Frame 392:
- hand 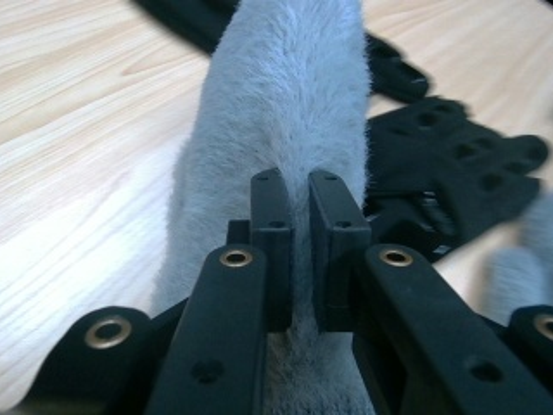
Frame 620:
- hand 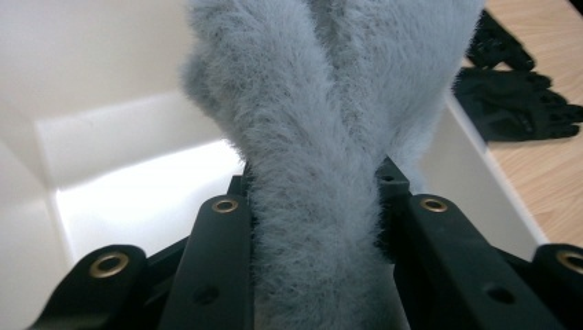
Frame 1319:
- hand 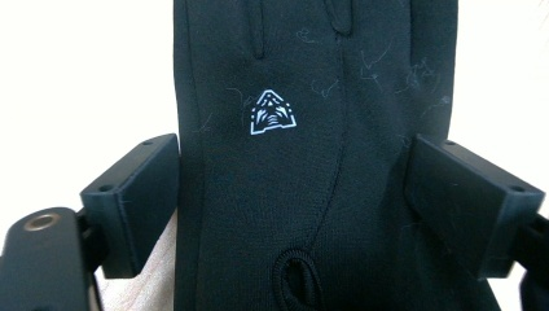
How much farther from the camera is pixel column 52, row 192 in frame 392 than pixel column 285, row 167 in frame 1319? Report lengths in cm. 9.8
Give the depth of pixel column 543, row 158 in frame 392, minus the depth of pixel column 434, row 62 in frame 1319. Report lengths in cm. 14.6
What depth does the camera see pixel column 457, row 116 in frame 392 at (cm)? 25.1
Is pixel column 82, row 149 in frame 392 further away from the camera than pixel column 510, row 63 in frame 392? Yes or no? no
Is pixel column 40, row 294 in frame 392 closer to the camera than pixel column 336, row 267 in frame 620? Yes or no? no
